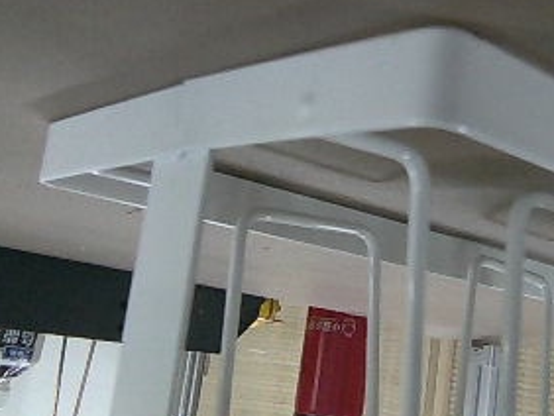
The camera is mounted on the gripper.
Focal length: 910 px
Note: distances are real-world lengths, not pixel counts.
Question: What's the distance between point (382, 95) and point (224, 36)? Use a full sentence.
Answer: A string stretched from point (382, 95) to point (224, 36) would measure 0.030 m.

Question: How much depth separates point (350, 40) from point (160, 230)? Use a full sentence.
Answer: Point (160, 230) is farther from the camera than point (350, 40) by 0.033 m.

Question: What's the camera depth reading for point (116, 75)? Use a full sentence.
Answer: The camera is separated from point (116, 75) by 0.174 m.

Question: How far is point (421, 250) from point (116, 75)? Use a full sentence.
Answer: The estimated distance from point (116, 75) to point (421, 250) is 0.066 m.

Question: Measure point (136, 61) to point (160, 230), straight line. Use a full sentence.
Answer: Measured point to point, point (136, 61) and point (160, 230) are 0.031 m apart.

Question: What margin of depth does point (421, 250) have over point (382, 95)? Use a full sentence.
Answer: Behind point (382, 95), at a greater camera distance, sits point (421, 250), by 0.025 m.

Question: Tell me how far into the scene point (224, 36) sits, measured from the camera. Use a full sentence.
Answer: Along the camera's viewing axis, point (224, 36) is 0.144 m out.

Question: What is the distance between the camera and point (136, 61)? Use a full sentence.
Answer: The camera sees point (136, 61) at a depth of 0.164 m.

